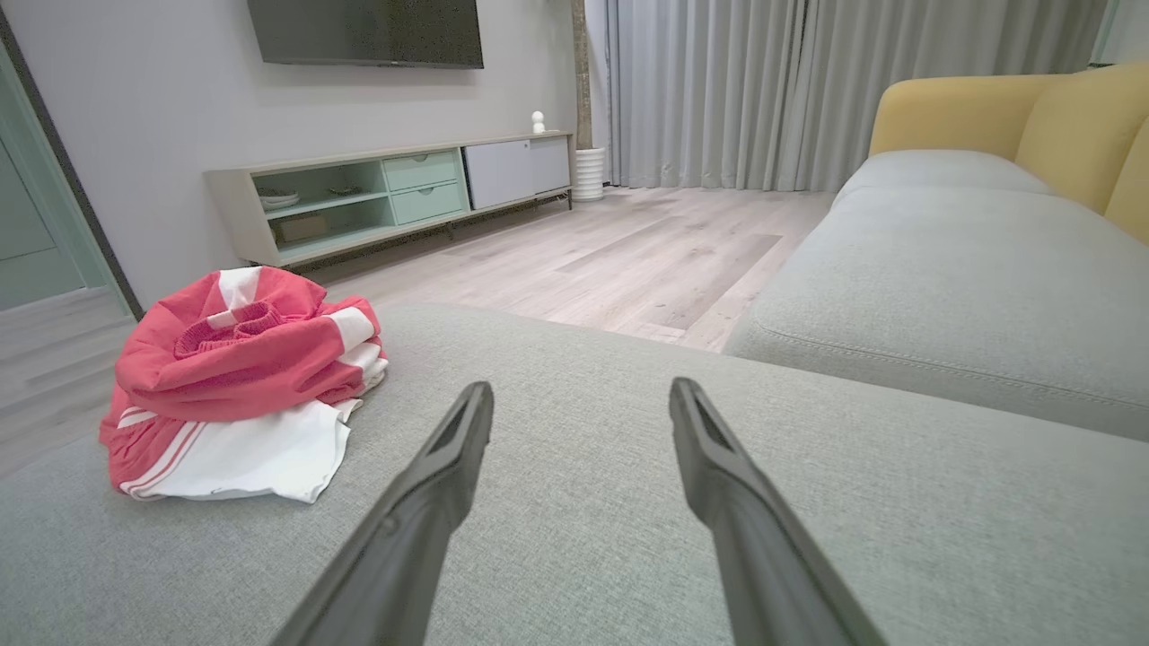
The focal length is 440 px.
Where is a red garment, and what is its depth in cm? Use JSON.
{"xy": [241, 348], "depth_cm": 27.8}
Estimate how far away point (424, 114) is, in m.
2.384
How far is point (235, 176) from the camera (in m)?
1.553
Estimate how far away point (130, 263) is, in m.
1.589
